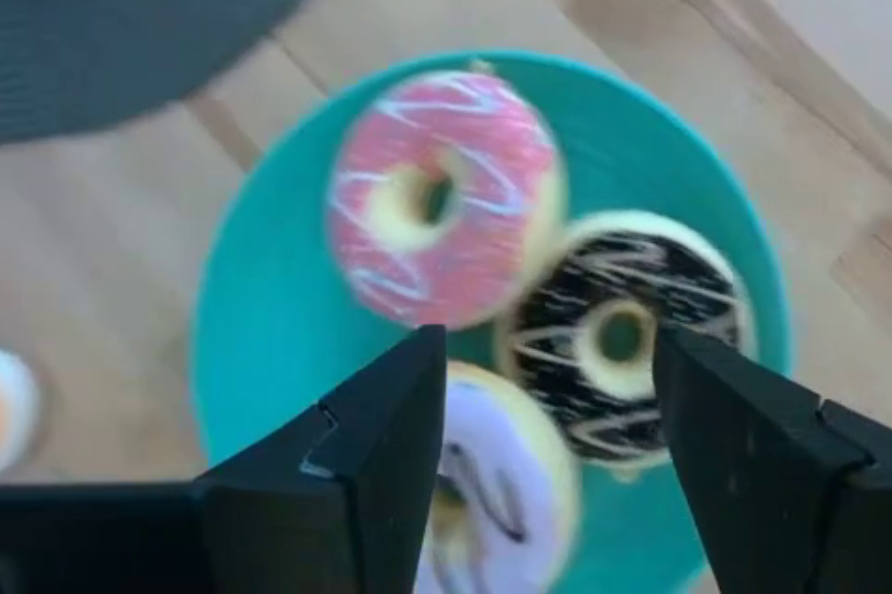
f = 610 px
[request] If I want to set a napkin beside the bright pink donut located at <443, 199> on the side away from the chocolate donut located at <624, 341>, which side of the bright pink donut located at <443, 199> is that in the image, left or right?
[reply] left
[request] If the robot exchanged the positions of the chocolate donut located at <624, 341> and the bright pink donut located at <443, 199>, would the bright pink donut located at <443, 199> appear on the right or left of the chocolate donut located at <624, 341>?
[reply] right
